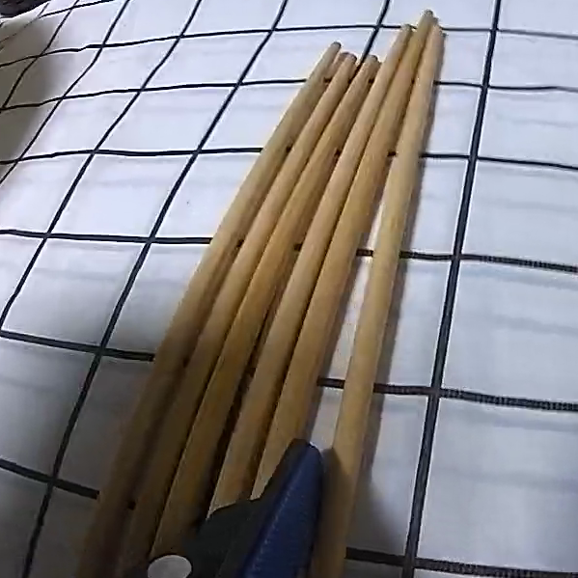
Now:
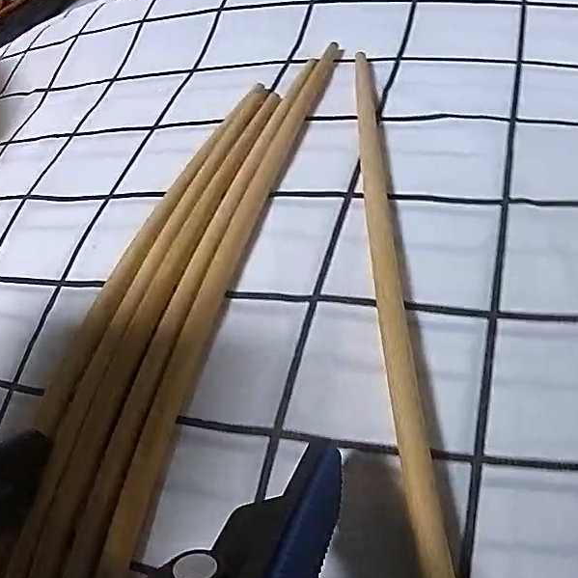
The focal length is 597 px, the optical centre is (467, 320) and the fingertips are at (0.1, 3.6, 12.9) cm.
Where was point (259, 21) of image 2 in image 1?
out of view
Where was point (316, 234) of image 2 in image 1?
[443, 195]
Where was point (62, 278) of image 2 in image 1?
[151, 235]
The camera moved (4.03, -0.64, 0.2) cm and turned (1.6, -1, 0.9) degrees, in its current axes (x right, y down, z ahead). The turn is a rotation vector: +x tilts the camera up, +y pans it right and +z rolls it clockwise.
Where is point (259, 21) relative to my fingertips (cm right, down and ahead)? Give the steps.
In image 1: out of view, so can't triangulate
Estimated depth ≈ 23.6 cm
Right of the camera ≈ -9.5 cm
Down from the camera ≈ -13.7 cm
Offset = (right, down, depth) - fingertips = (-9.5, -13.7, 23.6) - (0.1, 3.6, 12.9) = (-9.6, -17.3, 10.7) cm
Would closing now pinch that exact spot? no
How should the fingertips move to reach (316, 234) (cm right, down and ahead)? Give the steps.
In image 1: (443, 195)
Lens distortion: small
Without the rotation = (443, 195) rotated by (-1.6, 1, -0.9) degrees = (452, 213)
Disparity in x = 452 - 316 = 136 px
Pixels from centre = 452 - 467 = -15 px
Depth = (focal length * move right - pixels from centre * move ahead) / disparity = (597 * 4.03 - (-15) * 0.2) / 136 = (2405.91 - (-3)) / 136 = 2408.91 / 136 = 17.7 cm
Right of the camera = (x - centre x) * depth / focal length = (316 - 467) * 17.7 / 597 = -4.5 cm
Down from the camera = (y - centre y) * depth / focal length = (234 - 320) * 17.7 / 597 = -2.5 cm
Offset = (right, down, depth) - fingertips = (-4.5, -2.5, 17.7) - (0.1, 3.6, 12.9) = (-4.6, -6.1, 4.8) cm
Would closing now pinch that exact spot? no
